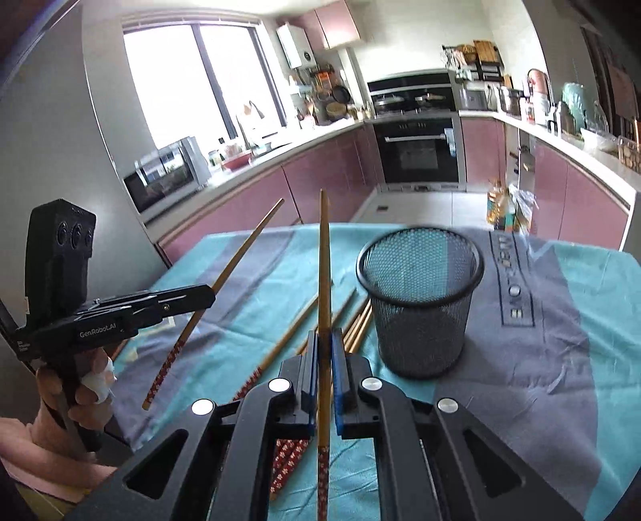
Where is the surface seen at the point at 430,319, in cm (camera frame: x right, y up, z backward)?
(6.3, -2.5, -13.3)

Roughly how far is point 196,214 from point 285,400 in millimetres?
842

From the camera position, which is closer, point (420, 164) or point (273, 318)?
point (273, 318)

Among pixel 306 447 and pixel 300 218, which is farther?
pixel 300 218

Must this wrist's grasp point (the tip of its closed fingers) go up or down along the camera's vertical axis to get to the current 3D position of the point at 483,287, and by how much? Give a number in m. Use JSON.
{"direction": "up", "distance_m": 0.025}

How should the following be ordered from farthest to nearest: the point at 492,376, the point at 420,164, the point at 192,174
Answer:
1. the point at 420,164
2. the point at 192,174
3. the point at 492,376

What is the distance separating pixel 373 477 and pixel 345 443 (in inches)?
1.45

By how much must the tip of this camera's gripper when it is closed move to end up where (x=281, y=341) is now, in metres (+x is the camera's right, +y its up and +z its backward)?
(-0.044, -0.031, -0.121)

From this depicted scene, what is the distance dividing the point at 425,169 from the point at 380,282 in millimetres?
2312

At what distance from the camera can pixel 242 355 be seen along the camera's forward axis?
25.4 centimetres

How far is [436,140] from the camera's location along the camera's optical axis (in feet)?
5.843

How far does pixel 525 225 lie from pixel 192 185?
5.950 ft

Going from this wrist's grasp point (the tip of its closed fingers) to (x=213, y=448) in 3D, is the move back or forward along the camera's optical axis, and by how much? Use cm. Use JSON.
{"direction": "back", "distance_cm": 7.5}

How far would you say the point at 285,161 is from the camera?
3.722ft

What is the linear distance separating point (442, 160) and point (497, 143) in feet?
1.919

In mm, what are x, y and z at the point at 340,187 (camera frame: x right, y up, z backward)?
(136, 654, -1704)

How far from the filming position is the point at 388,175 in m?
2.250

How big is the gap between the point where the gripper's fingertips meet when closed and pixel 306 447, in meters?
0.101

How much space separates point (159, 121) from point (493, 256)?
66.66 inches

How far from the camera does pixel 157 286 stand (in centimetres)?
46.0

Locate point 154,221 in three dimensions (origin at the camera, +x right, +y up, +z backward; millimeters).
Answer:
(-613, 203, -734)

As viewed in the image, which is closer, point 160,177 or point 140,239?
point 140,239

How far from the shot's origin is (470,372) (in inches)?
6.52

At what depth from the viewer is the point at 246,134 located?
147.9 cm

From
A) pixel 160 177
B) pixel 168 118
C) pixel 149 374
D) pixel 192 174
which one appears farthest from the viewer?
pixel 168 118

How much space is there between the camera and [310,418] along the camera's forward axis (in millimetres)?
69

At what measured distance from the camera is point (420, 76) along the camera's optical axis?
1.682 meters
